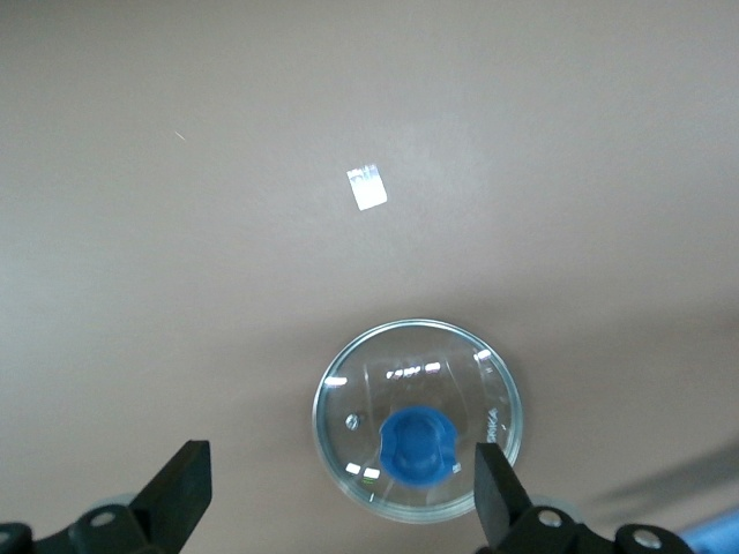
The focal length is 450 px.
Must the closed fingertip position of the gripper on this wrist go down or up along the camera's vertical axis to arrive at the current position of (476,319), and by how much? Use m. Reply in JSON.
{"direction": "up", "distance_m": 0.032}

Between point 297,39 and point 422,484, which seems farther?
point 297,39

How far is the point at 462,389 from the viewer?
369mm

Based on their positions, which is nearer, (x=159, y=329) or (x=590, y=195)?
(x=590, y=195)

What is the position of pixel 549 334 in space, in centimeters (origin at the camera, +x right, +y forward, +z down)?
(14.3, 36.2, 4.2)

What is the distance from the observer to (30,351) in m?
0.390

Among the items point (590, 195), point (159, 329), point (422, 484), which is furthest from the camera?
point (159, 329)

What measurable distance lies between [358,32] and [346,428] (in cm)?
32.3

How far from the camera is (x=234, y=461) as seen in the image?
386 mm

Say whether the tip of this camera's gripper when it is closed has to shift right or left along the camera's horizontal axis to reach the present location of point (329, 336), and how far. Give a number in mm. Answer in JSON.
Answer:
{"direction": "left", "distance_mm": 26}

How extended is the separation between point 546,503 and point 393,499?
128 mm

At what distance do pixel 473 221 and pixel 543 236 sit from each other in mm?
56

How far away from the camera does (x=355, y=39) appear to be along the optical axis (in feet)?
1.158

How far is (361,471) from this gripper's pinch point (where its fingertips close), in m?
0.237

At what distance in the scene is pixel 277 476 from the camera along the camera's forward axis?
0.385 m

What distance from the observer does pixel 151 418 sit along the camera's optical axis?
0.388m

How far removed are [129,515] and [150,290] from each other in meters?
0.307

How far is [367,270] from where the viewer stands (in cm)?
36.7

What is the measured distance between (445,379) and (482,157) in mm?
182

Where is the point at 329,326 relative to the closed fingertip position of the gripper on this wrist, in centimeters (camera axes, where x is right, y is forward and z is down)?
(-2.6, 20.8, -2.6)

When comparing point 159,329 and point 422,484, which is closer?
point 422,484

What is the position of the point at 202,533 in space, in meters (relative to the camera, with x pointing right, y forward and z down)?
(-0.151, 0.393, 0.223)

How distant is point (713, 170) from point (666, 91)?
71mm

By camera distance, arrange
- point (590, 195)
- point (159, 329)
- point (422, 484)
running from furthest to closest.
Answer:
1. point (159, 329)
2. point (590, 195)
3. point (422, 484)

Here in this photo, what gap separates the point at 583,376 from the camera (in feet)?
1.189

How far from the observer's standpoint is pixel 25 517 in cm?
40.2

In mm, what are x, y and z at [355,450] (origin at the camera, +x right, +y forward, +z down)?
(-15, 379, 143)
